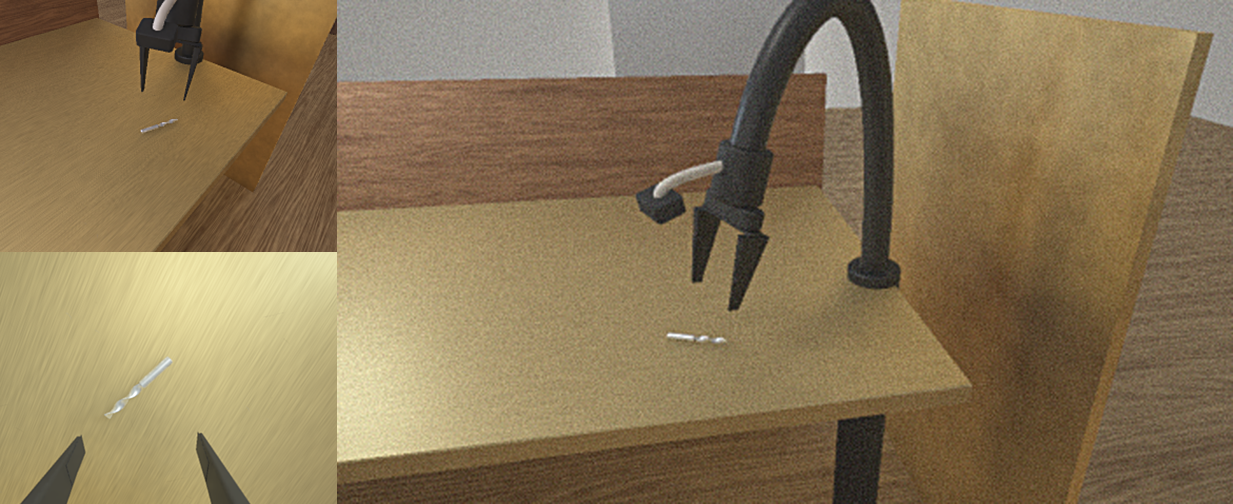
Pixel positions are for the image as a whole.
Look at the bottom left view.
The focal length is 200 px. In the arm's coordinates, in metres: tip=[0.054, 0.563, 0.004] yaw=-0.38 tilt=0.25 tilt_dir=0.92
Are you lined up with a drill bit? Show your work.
Drill bit: pixel (141, 385)
Where the gripper would land: (139, 415)
Gap right in the picture ~ 0.003 m
Gap up in the picture ~ 0.035 m
Picture right, in the arm's axes = (cos(yaw), sin(yaw)) = (cos(-0.38), sin(-0.38)) = (0.929, -0.371)
Picture up, in the arm's axes = (-sin(yaw), cos(yaw)) = (0.371, 0.929)
Move = gap right * picture right + gap up * picture up = 0.003 * (0.929, -0.371) + 0.035 * (0.371, 0.929) = (0.016, 0.031) m
Goal = tip + move = (0.054, 0.563) + (0.016, 0.031) = (0.070, 0.594) m
Distance to move = sqrt(0.016**2 + 0.031**2) = 0.035 m
Lined up (within 0.02 m)? 0.035 >= 0.02, so no
